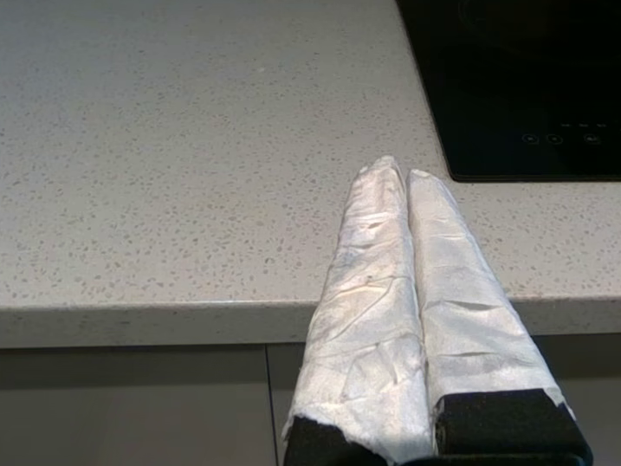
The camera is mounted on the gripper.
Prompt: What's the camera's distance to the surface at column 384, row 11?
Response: Roughly 55.0 cm.

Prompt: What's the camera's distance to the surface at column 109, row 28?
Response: Roughly 50.8 cm.

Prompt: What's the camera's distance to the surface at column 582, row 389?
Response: Roughly 36.0 cm.

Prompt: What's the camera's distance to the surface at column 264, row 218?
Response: Roughly 33.6 cm.

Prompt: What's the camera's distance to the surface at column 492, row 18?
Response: Roughly 53.2 cm.

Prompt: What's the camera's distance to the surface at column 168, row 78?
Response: Roughly 44.9 cm.

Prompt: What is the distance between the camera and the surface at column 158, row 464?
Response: 41.4 cm or so.

